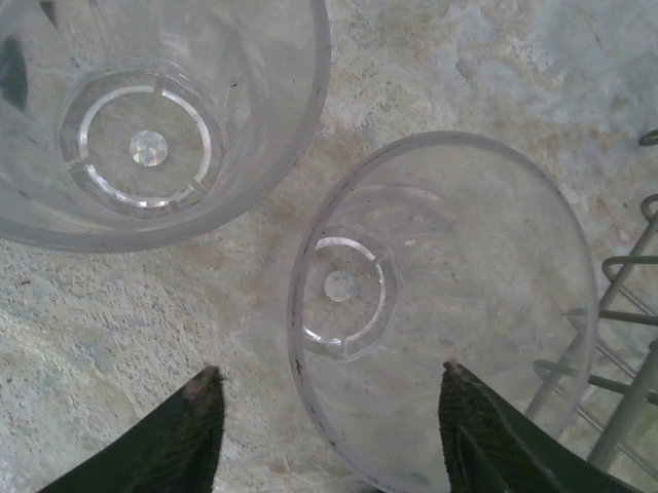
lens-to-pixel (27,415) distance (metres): 0.14
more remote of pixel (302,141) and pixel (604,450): pixel (604,450)
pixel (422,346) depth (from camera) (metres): 0.19
